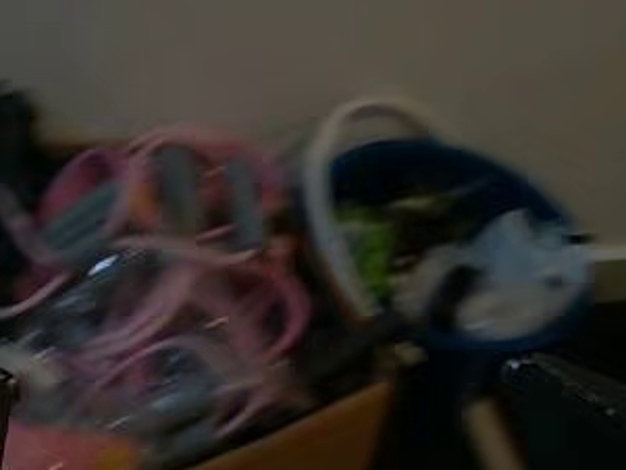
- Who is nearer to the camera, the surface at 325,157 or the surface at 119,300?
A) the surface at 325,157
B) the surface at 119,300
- B) the surface at 119,300
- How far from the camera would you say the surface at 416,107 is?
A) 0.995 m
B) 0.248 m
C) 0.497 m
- A) 0.995 m
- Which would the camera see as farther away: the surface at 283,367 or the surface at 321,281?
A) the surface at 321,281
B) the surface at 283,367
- A) the surface at 321,281
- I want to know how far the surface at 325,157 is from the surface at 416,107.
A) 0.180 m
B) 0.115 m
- A) 0.180 m
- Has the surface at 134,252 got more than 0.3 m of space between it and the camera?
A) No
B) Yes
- B) Yes
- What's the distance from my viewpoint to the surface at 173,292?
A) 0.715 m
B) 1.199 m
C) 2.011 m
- A) 0.715 m
